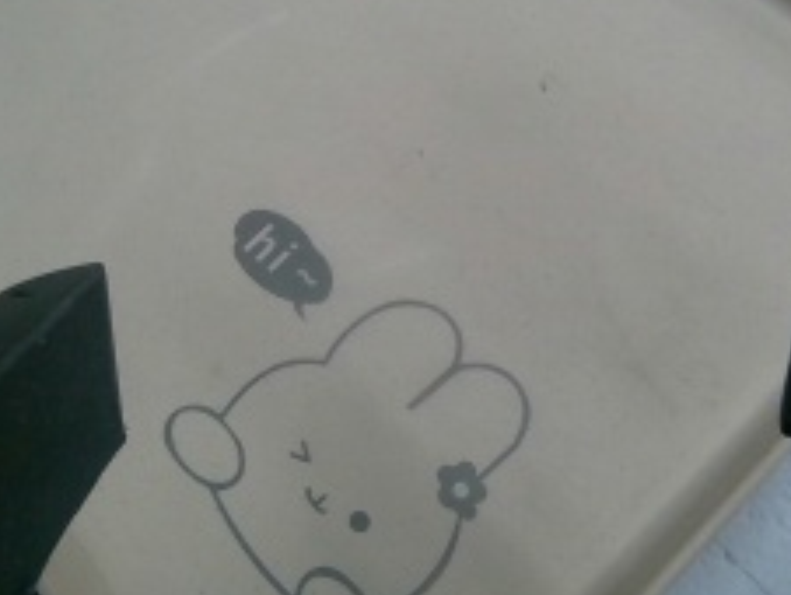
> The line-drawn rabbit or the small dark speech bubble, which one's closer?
The line-drawn rabbit.
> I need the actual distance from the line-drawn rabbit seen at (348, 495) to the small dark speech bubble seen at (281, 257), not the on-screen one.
2.5in.
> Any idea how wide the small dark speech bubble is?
0.7in.
